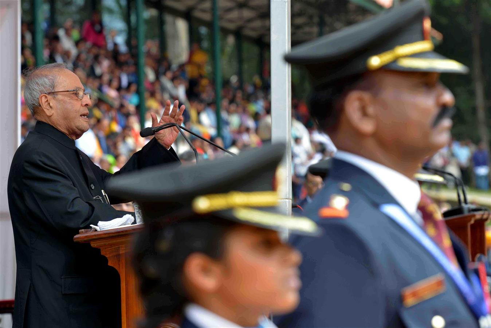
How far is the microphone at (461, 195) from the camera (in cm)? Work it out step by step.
Opposite edges: (422, 167), (487, 209)
True size across the view ≈ 35.7 cm
Apparent size = √((487 - 422)² + (209 - 167)²) = 77 px
Focal length ≈ 1320 px
Depth = focal length · true size / apparent size = 1320 · 35.7 / 77 = 612.0 cm
